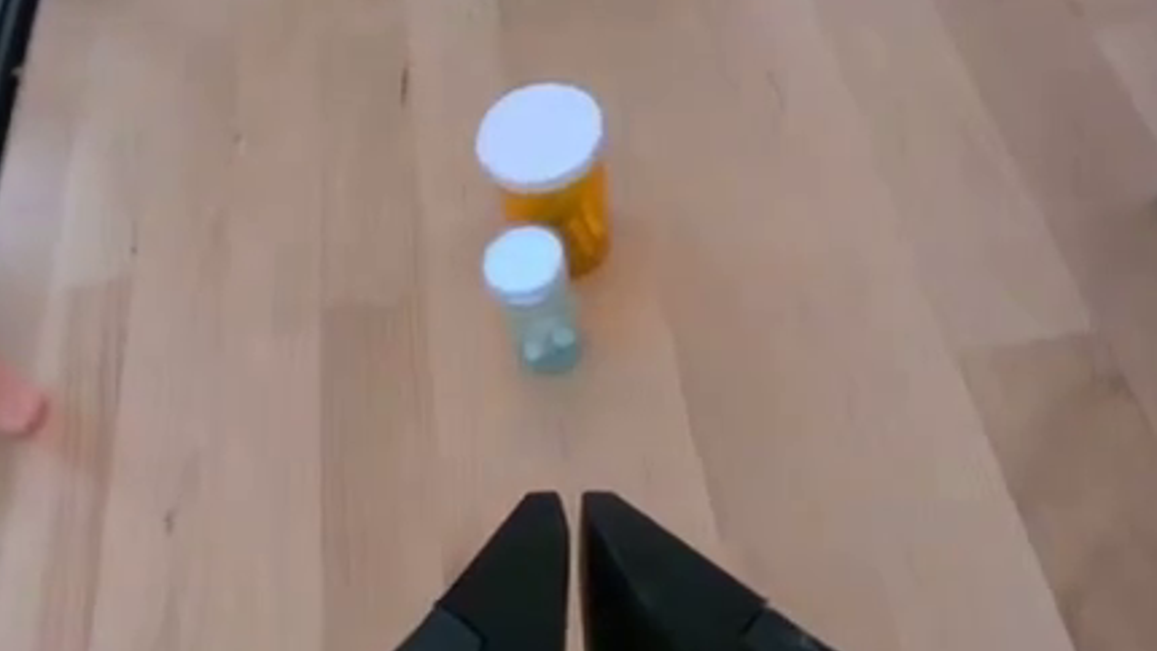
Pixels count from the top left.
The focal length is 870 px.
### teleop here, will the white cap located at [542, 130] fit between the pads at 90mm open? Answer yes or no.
yes

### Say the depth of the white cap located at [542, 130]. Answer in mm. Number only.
305

